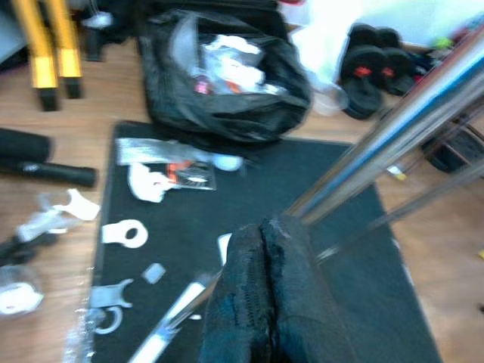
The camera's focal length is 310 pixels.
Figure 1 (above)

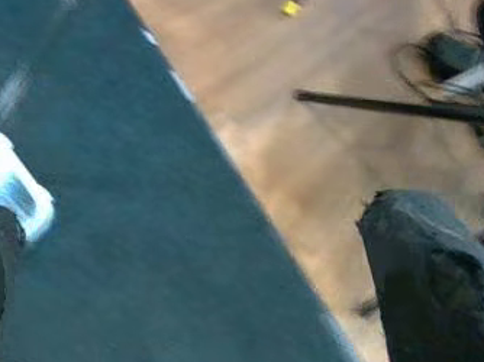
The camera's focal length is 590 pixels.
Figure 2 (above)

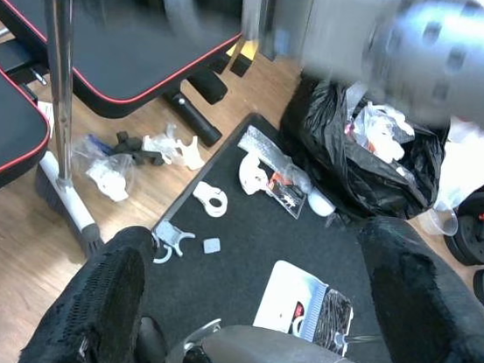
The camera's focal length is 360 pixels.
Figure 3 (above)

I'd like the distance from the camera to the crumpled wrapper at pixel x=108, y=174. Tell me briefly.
Depth: 75.4 cm.
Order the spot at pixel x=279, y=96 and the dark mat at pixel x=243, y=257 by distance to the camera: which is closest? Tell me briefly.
Looks like the dark mat at pixel x=243, y=257.
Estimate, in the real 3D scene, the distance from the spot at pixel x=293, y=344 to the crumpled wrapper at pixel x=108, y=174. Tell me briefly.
They're about 54.9 cm apart.
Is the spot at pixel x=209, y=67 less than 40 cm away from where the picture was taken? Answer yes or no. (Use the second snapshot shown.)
no
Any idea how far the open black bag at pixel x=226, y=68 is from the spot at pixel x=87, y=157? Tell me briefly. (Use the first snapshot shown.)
Roughly 45.1 cm.
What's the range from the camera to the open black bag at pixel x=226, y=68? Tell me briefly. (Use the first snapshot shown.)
Close to 86.5 cm.
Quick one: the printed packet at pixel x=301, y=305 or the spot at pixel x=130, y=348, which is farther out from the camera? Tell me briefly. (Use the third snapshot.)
The printed packet at pixel x=301, y=305 is further.
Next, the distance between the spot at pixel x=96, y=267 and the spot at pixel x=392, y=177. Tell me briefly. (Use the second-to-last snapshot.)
~65.9 cm
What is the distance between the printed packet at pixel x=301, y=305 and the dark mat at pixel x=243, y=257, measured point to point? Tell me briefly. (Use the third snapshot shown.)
19.2 cm or so.
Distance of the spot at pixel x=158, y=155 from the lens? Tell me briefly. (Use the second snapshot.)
Around 89.7 cm.
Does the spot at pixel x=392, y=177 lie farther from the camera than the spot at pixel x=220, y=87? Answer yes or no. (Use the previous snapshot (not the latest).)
yes
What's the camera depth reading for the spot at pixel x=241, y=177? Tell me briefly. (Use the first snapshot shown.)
Roughly 92.3 cm.
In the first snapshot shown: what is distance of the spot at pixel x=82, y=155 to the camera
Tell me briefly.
Around 81.6 cm.
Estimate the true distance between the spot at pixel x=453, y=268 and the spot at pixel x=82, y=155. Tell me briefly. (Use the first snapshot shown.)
About 119.0 cm.
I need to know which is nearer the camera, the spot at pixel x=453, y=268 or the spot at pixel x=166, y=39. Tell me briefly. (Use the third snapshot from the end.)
The spot at pixel x=166, y=39, I think.
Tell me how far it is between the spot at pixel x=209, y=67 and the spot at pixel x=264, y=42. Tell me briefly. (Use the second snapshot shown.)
They're about 15.8 cm apart.
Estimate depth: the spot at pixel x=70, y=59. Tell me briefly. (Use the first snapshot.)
Roughly 91.0 cm.
